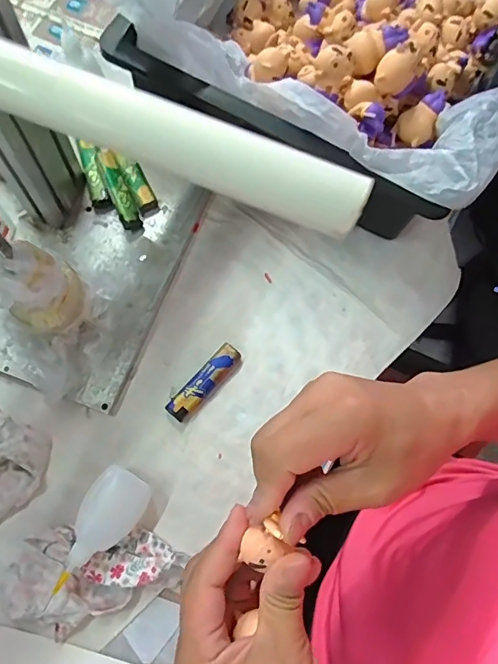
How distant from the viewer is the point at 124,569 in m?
0.365

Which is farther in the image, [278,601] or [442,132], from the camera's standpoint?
[442,132]

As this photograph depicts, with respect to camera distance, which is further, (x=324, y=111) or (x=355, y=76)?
(x=355, y=76)

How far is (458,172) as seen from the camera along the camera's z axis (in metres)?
0.395

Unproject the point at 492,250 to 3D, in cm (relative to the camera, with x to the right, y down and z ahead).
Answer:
(31.5, -10.2, 69.2)

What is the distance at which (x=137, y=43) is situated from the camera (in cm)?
43.0

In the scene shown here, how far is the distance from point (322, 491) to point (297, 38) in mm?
392

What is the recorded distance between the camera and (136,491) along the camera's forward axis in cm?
37.6

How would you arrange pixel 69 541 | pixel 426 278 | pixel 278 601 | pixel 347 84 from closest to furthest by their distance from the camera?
pixel 278 601 < pixel 69 541 < pixel 347 84 < pixel 426 278

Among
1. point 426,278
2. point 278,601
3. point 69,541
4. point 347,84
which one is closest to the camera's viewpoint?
point 278,601

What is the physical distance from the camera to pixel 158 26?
408mm

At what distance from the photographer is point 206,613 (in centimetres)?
23.8

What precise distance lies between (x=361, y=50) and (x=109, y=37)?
0.201 meters

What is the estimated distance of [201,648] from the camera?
23.2 cm

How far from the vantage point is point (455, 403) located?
0.280 m

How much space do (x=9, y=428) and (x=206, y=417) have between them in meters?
0.173

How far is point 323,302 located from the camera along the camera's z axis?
46.3 cm

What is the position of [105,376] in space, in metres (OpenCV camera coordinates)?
(-0.127, 0.040, 0.422)

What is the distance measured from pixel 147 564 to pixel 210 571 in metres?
0.142

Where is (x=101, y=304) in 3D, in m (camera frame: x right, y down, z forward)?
(-0.133, -0.024, 0.436)

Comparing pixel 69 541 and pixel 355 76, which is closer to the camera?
pixel 69 541

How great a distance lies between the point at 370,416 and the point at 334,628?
249 millimetres

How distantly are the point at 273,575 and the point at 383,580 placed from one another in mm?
191
